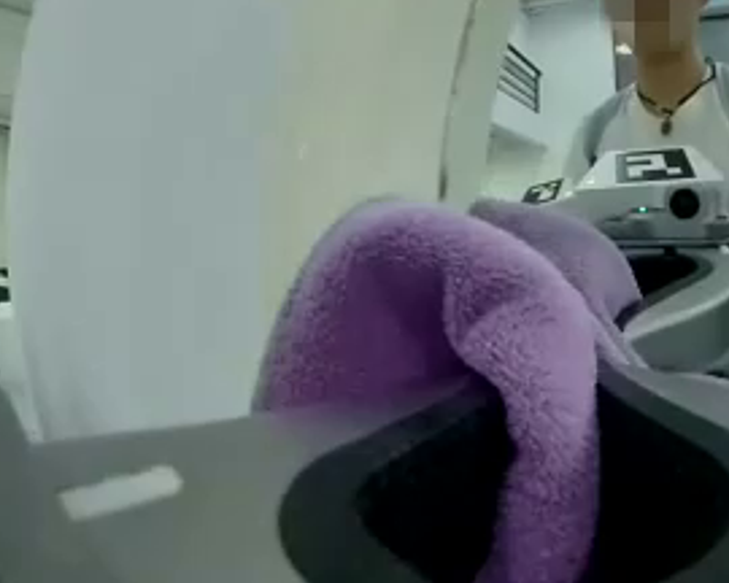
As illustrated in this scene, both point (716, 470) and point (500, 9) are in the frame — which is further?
point (500, 9)

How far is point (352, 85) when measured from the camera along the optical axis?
0.12 meters

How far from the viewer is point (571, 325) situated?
3.34 inches

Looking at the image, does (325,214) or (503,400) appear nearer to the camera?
(503,400)

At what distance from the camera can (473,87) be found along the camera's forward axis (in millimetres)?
124

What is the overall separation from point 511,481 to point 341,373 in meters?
0.05

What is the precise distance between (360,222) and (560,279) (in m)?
0.05

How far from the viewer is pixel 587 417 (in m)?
0.08

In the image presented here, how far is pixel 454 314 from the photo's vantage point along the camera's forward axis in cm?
10.0

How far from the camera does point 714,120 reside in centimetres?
37.0

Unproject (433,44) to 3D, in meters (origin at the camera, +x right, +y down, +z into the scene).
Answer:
(0.016, -0.075, 0.112)

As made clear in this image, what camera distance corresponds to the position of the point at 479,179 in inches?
5.40

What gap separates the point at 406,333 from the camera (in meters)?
0.11

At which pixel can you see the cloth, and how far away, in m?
(481, 354), 0.091 m

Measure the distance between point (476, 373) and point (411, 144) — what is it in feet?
0.23

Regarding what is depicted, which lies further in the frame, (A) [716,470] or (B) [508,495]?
(B) [508,495]

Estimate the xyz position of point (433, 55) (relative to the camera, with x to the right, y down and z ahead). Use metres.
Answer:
(0.016, -0.072, 0.113)

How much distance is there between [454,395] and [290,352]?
0.154ft
